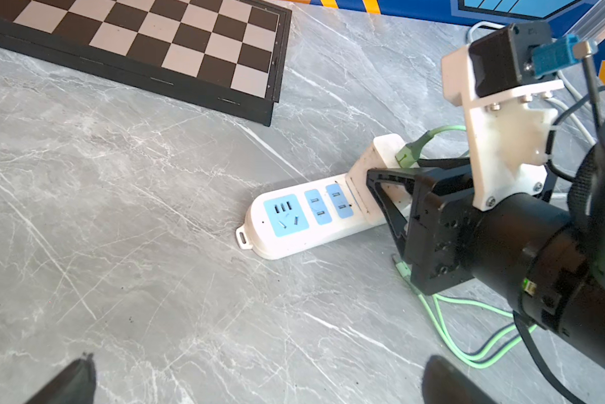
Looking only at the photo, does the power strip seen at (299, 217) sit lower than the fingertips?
no
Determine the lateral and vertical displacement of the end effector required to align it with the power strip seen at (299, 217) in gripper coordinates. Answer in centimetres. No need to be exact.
right 3 cm; down 7 cm
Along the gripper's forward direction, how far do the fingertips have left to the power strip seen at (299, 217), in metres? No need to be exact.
roughly 0.19 m
